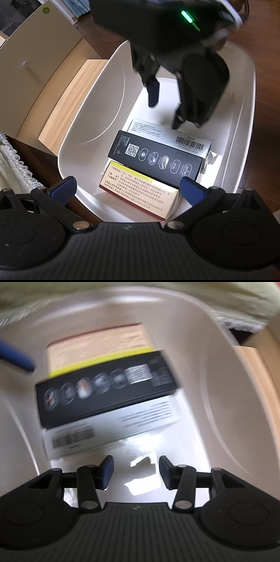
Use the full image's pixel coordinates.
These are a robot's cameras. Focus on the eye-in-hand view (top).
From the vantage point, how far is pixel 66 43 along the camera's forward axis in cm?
39.8

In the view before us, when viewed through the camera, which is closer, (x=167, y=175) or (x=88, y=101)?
(x=167, y=175)

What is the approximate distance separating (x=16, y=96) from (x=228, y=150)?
20.23 inches

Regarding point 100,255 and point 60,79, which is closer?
point 100,255

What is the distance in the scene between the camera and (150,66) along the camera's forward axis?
20.0 cm

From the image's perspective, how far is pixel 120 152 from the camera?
0.726ft

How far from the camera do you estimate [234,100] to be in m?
0.26

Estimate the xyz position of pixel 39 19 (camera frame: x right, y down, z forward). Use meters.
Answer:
(-0.277, -0.344, 0.289)

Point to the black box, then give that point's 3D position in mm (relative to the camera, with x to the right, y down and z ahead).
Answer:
(155, 159), at (19, 24, 200)

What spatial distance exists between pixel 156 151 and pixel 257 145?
1.246 ft

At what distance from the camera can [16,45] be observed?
0.28 meters

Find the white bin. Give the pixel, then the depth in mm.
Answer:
(247,120), 162 mm

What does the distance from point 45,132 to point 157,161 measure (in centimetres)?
39.0

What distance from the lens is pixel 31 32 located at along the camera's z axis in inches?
11.52

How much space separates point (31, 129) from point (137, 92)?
34.3 cm

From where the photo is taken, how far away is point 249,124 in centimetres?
14.7

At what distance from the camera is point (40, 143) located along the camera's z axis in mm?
452

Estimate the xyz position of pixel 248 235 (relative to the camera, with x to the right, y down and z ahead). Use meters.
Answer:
(0.044, 0.037, 0.044)

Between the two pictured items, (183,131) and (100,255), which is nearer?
(100,255)
